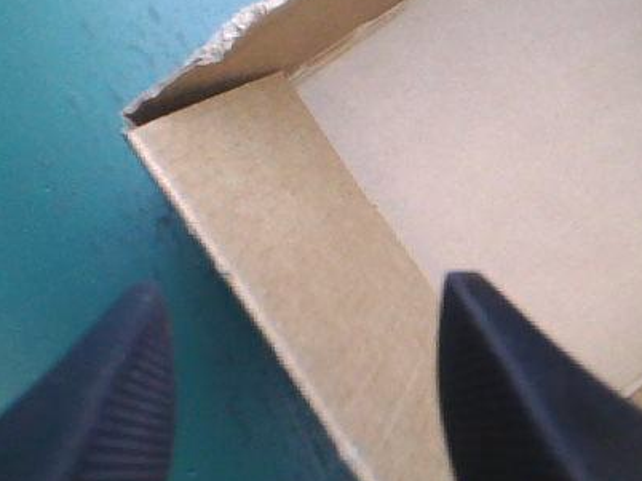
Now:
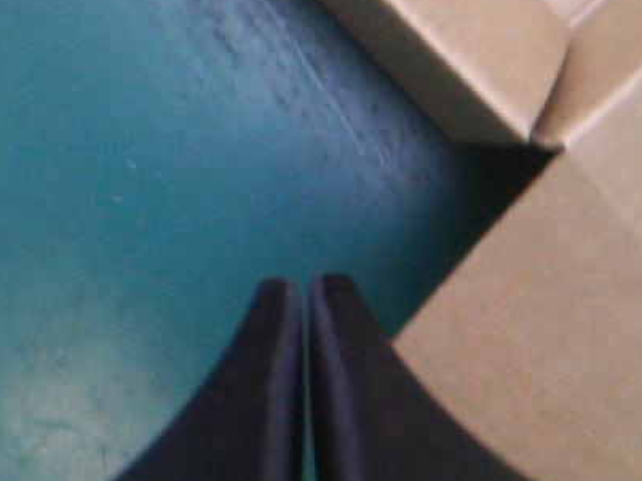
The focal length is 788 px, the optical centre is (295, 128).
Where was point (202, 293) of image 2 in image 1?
out of view
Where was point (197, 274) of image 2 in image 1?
out of view
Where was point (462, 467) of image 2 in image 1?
on the gripper
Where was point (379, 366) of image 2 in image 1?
on the gripper
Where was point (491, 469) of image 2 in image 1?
on the gripper
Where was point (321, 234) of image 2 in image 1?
out of view
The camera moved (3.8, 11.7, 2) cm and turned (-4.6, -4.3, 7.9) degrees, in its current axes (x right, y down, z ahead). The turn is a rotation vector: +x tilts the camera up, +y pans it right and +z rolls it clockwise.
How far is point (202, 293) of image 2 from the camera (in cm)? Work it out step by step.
Same point in image 1: out of view, so can't triangulate
Depth by eye ≈ 28.3 cm
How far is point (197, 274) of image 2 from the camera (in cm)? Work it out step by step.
Same point in image 1: out of view, so can't triangulate
Depth by eye ≈ 28.4 cm
